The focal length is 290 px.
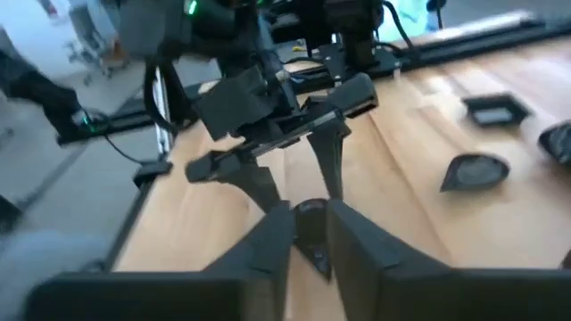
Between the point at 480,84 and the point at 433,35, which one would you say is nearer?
the point at 480,84

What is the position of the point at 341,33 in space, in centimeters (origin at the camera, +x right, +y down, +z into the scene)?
(10.2, -22.5, 50.5)

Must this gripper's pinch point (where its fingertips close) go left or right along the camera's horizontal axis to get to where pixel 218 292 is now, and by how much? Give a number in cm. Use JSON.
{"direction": "left", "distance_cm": 1.8}

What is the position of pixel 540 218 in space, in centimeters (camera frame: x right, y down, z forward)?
(22.6, 4.9, 25.2)

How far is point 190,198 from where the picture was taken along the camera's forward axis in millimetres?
378

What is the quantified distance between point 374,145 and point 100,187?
2.082 metres

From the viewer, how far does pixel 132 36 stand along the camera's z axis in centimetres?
19.3

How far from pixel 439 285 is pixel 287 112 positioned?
206 millimetres

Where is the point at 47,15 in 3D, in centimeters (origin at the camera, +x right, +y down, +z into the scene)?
(-297.0, -185.3, 363.3)

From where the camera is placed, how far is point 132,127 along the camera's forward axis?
0.577 meters

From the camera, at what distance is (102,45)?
12.742ft

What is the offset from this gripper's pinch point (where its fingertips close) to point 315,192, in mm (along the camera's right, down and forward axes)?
(27, 16, 228)

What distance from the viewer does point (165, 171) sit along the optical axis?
43.0 centimetres

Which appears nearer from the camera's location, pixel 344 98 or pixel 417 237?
pixel 344 98

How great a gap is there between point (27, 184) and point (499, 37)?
115.64 inches

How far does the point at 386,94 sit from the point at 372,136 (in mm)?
123

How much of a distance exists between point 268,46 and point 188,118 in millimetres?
363

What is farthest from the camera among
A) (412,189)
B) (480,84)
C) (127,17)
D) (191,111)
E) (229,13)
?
(191,111)

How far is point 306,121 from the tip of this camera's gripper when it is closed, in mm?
137

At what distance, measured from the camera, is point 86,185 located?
78.82 inches

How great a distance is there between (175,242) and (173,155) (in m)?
0.192

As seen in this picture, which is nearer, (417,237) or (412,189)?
(417,237)

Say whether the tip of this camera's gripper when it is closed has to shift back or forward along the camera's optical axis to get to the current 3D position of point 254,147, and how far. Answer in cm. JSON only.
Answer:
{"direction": "forward", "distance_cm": 14.1}

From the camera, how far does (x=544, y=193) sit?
10.66 inches

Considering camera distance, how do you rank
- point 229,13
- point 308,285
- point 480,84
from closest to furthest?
point 229,13
point 308,285
point 480,84

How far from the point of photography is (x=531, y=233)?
0.797 ft

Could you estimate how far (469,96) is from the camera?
0.426 m
